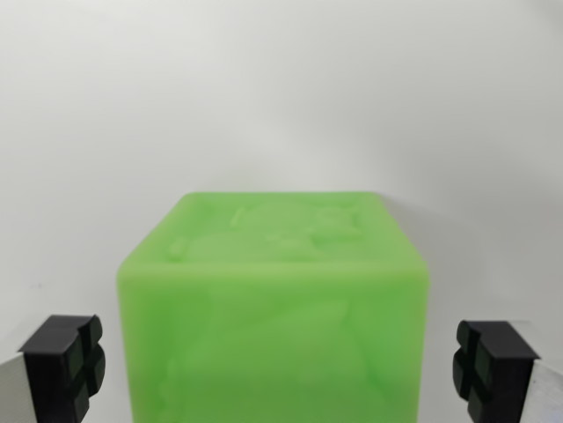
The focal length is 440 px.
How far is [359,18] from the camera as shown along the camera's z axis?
0.115m

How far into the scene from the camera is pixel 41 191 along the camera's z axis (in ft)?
0.418

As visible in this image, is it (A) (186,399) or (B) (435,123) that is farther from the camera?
(B) (435,123)

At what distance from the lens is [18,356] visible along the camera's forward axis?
0.086 m

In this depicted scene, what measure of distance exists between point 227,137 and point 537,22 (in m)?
0.086

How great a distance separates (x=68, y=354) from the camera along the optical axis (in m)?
0.090

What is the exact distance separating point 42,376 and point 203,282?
0.040m

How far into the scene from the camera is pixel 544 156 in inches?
4.89

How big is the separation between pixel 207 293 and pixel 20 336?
0.046m

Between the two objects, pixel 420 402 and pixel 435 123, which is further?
pixel 420 402

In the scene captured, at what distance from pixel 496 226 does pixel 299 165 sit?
0.197ft

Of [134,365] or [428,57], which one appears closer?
[134,365]

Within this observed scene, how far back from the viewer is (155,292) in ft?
0.256

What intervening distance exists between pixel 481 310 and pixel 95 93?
128 millimetres

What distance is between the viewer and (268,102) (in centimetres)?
12.0

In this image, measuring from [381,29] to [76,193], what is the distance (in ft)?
0.310

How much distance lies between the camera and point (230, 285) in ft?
0.257

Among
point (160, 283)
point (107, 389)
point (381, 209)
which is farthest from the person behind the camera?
point (107, 389)

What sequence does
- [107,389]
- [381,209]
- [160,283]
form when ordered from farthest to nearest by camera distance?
[107,389] > [381,209] > [160,283]

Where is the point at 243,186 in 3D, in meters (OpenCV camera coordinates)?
(-0.013, -0.008, 0.127)

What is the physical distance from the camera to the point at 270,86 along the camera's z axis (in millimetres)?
119

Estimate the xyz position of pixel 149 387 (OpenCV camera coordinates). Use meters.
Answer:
(-0.026, 0.032, 0.083)

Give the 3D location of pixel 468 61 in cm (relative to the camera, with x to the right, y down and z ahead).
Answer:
(4.7, -4.0, 11.7)
